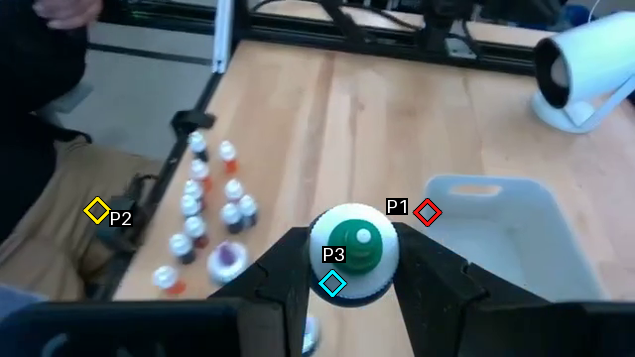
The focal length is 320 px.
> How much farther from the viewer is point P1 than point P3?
31.0 cm.
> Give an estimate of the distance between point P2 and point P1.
59.7 cm.
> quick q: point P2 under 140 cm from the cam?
Yep.
